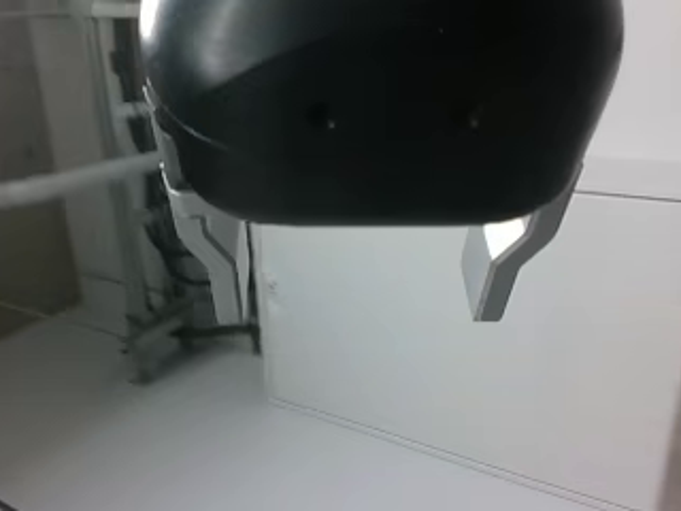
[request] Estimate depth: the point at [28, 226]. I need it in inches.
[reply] about 92.8 in
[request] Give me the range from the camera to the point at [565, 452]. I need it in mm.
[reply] about 1417 mm
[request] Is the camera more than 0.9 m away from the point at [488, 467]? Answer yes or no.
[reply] yes
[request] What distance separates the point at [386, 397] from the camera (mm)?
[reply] about 1621 mm
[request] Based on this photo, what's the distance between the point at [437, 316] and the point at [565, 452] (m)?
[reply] about 0.397 m
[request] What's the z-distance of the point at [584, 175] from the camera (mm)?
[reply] about 1262 mm
